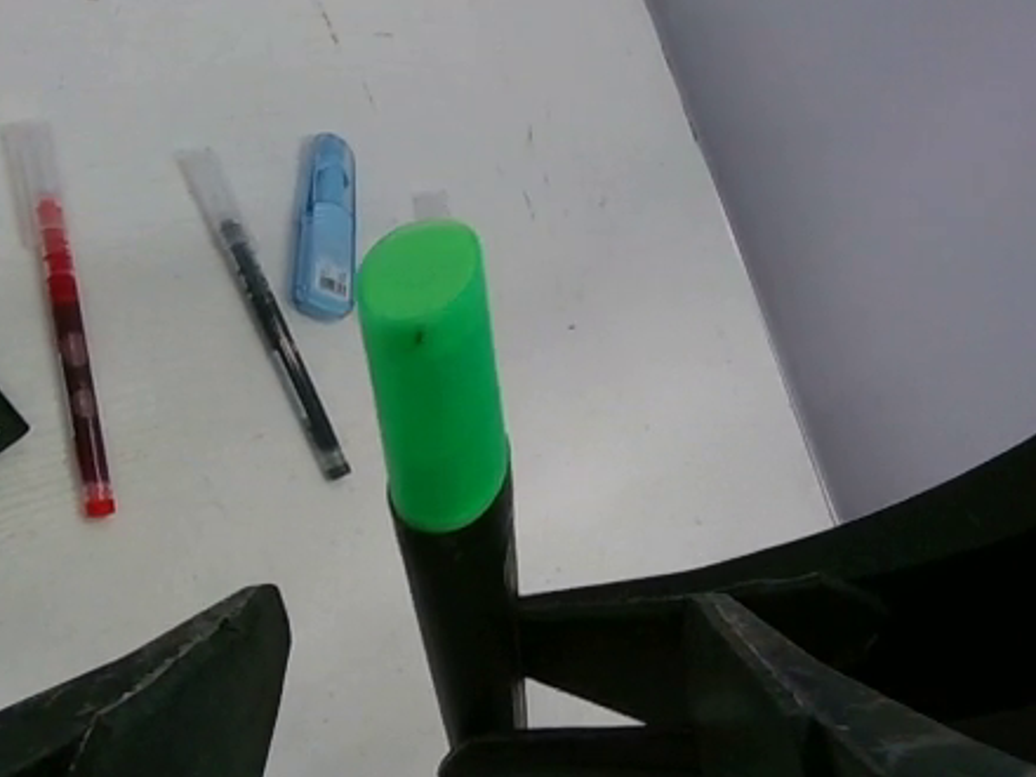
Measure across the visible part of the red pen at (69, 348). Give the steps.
True size ≈ 14.4 cm
Opposite edges: (24, 124), (104, 516)
Size in pixels = √((104 - 24)² + (516 - 124)²) = 400 px
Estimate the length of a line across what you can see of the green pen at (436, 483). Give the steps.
True size ≈ 1.6 cm
Opposite edges: (390, 490), (509, 474)
Size in pixels = √((509 - 390)² + (490 - 474)²) = 120 px
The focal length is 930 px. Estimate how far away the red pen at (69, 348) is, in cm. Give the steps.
Depth = focal length × true size / size in pixels = 930 × 14.4 / 400 = 33.5 cm
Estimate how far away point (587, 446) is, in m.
0.50
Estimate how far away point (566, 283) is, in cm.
50.7
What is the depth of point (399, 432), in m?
0.11
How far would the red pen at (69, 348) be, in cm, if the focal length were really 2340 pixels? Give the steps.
Depth = focal length × true size / size in pixels = 2340 × 14.4 / 400 = 84.2 cm
